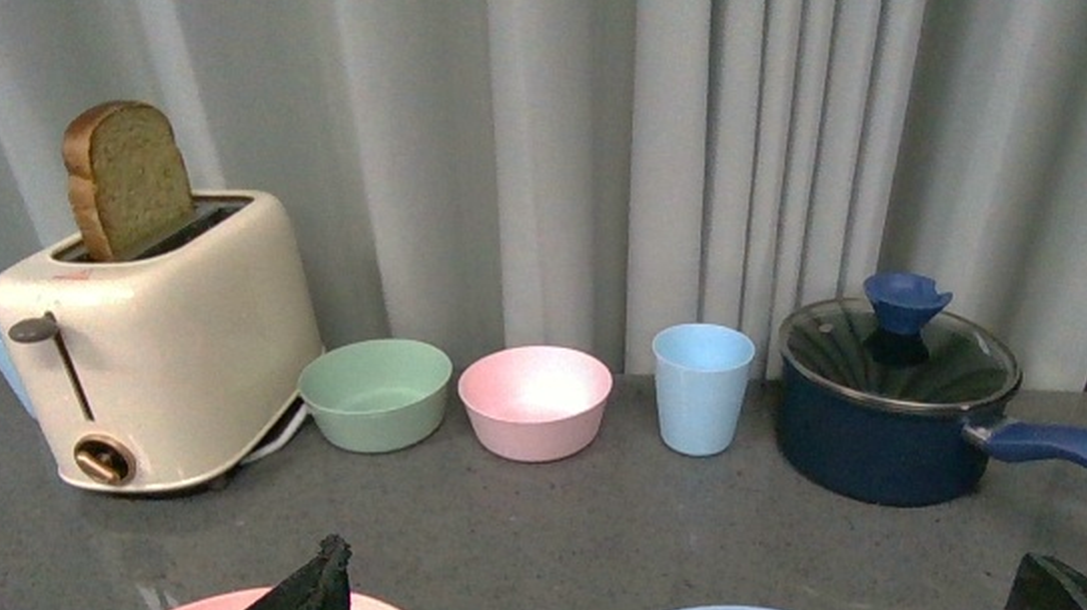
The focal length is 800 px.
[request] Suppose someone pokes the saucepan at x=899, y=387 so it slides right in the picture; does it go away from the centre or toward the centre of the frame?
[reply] Away from the centre
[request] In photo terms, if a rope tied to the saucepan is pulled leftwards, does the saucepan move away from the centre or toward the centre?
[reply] Toward the centre
